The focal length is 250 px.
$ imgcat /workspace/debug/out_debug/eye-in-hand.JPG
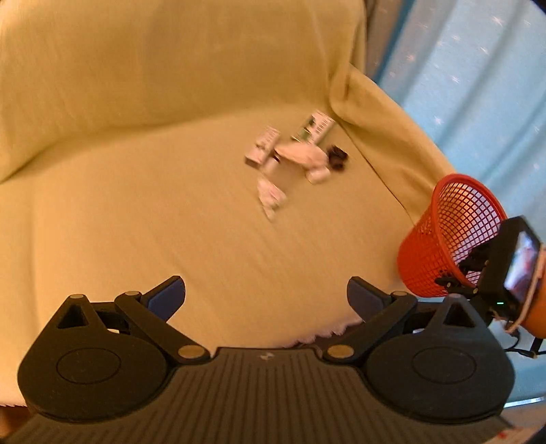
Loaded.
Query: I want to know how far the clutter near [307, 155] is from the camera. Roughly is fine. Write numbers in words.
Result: fifty-seven centimetres
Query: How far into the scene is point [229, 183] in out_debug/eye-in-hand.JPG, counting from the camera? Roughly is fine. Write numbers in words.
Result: fifty-four centimetres
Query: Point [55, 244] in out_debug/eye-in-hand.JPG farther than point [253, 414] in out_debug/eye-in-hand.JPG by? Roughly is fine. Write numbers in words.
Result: thirty-six centimetres
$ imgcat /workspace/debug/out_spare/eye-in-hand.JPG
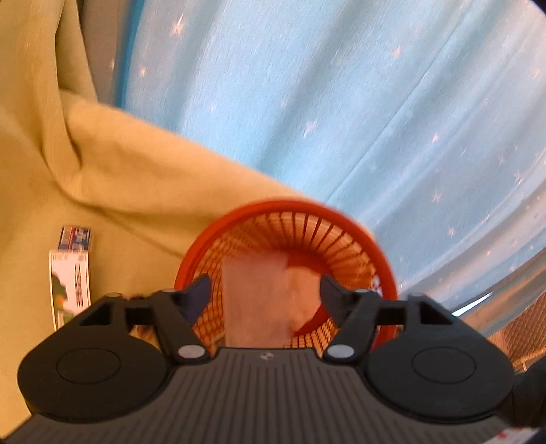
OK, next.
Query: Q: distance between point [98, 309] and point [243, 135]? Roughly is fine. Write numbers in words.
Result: thirty-seven centimetres
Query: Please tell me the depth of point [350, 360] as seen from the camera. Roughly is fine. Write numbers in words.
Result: six centimetres
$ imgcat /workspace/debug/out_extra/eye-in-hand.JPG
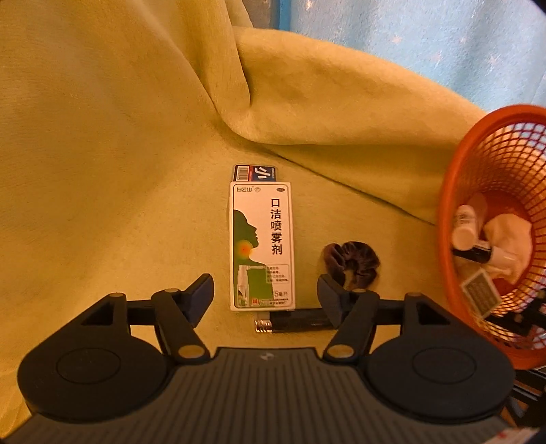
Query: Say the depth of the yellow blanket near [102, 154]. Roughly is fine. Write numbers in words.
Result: twenty centimetres
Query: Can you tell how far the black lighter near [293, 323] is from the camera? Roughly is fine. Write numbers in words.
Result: twenty-two centimetres
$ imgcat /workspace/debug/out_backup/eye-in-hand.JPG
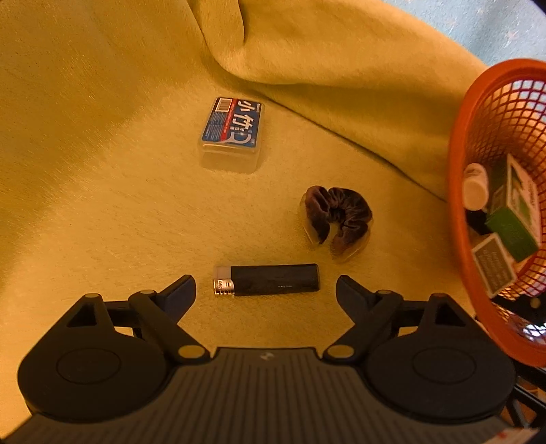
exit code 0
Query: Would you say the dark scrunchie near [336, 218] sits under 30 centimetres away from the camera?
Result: yes
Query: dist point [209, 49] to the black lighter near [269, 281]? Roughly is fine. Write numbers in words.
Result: twenty-seven centimetres
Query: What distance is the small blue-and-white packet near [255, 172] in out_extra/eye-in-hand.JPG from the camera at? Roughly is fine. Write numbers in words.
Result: thirty centimetres
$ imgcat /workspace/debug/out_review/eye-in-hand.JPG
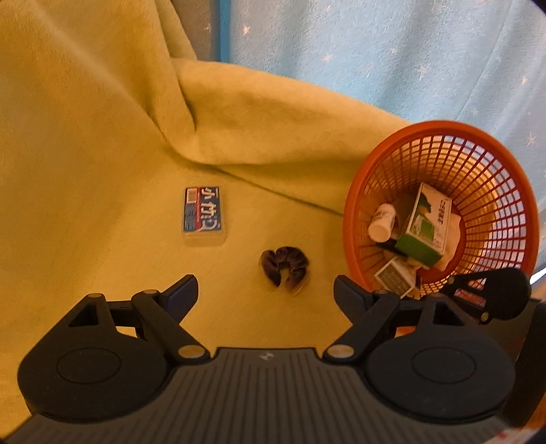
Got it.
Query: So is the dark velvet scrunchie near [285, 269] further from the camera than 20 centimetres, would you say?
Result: yes
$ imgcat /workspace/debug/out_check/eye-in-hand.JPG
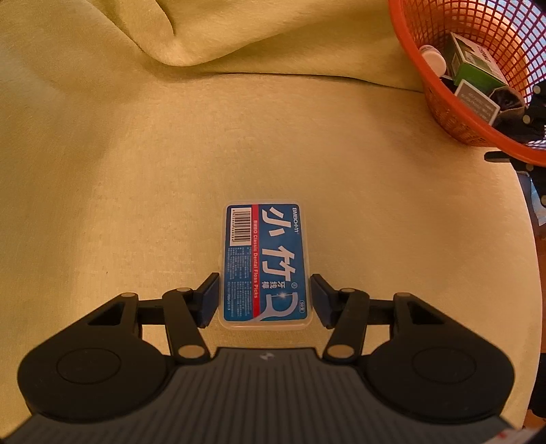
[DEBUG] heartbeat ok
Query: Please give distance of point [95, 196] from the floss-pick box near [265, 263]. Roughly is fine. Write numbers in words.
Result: nineteen centimetres
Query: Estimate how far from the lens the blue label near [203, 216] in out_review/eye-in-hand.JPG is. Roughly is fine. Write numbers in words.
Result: thirty-one centimetres
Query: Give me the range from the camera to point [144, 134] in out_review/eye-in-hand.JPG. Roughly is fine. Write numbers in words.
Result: twenty-nine centimetres
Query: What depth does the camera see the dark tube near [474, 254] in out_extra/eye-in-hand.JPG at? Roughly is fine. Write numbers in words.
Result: twenty centimetres
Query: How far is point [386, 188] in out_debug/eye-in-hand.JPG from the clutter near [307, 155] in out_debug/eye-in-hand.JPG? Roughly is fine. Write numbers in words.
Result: twenty-five centimetres
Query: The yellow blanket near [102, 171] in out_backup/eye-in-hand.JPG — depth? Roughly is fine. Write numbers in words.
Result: twenty-one centimetres
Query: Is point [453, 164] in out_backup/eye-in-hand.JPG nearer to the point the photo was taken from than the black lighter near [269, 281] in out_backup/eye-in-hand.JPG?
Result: yes
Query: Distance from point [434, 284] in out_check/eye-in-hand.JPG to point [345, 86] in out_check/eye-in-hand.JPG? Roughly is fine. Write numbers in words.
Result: twenty-five centimetres
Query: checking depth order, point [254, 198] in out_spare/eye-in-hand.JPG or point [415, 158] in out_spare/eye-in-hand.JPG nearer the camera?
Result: point [254, 198] in out_spare/eye-in-hand.JPG
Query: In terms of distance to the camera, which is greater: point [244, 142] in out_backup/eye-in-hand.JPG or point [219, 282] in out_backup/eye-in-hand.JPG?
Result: point [244, 142] in out_backup/eye-in-hand.JPG
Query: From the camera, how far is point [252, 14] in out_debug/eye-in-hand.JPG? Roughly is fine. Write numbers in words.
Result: forty-five centimetres
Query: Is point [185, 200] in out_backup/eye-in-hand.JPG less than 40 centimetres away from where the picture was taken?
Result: yes
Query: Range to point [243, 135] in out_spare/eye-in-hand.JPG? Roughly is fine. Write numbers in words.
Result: forty centimetres
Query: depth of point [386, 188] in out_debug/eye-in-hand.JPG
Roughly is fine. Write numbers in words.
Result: sixty-four centimetres
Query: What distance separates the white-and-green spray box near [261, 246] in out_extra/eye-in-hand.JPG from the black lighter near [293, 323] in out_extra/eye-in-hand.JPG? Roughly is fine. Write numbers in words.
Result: eight centimetres
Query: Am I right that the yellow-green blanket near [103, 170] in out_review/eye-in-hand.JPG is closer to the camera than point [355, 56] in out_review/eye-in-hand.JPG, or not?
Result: yes
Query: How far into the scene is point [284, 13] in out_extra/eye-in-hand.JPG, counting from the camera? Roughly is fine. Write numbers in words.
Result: twenty-nine centimetres
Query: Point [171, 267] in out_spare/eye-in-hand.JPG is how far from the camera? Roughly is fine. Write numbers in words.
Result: thirty-eight centimetres
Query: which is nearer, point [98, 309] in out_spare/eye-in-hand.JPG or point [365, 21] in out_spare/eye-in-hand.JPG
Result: point [98, 309] in out_spare/eye-in-hand.JPG
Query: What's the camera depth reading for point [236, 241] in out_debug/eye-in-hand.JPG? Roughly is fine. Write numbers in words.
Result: forty-nine centimetres
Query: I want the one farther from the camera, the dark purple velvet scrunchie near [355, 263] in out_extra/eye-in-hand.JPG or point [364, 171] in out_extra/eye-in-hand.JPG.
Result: point [364, 171] in out_extra/eye-in-hand.JPG
